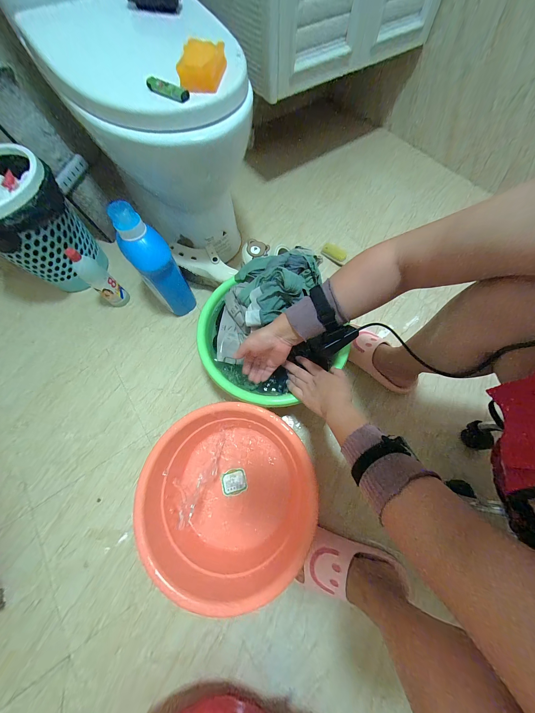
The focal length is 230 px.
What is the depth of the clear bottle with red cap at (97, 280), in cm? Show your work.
Edges: (65, 249), (126, 304)
True size ≈ 23.5 cm
Size in the image = sqrt((126 - 65)^2 + (304 - 249)^2) = 82 px
Depth = focal length * true size / size in the image = 230 * 23.5 / 82 = 65.9 cm
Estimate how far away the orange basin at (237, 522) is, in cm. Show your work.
Edges: (225, 402), (225, 617)
True size ≈ 47.4 cm
Size in the image = 617 - 402 = 215 px
Depth = focal length * true size / size in the image = 230 * 47.4 / 215 = 50.7 cm
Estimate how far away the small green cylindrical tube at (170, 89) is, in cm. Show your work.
Edges: (146, 82), (189, 98)
True size ≈ 7.6 cm
Size in the image = sqrt((189 - 146)^2 + (98 - 82)^2) = 46 px
Depth = focal length * true size / size in the image = 230 * 7.6 / 46 = 38.0 cm
